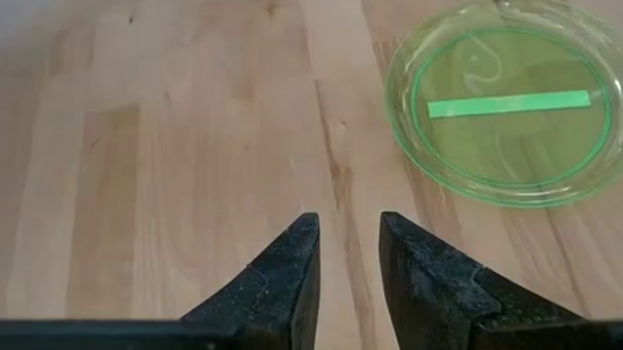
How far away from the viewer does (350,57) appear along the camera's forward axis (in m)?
0.315

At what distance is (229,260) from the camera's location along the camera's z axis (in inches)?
10.63

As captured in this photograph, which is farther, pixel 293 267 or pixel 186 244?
pixel 186 244

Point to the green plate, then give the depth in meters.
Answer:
(517,100), 0.276 meters

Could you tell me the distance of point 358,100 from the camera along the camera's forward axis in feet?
0.981

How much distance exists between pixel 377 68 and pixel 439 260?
0.812 ft

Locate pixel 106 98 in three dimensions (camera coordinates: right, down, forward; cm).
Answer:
(-16.6, -6.2, 34.5)

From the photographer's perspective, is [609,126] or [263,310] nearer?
[263,310]

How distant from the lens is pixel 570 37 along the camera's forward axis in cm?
28.7

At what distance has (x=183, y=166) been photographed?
305 millimetres

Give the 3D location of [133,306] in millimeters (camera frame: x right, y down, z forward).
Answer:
(-112, 83, 270)

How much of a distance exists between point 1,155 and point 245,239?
227 mm

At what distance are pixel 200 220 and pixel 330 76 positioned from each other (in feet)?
0.449

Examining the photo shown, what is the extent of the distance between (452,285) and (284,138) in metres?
0.238

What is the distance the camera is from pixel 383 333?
23.6 cm

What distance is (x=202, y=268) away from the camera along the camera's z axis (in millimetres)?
271

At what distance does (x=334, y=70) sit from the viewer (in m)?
0.313

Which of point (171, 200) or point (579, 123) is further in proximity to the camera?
point (171, 200)
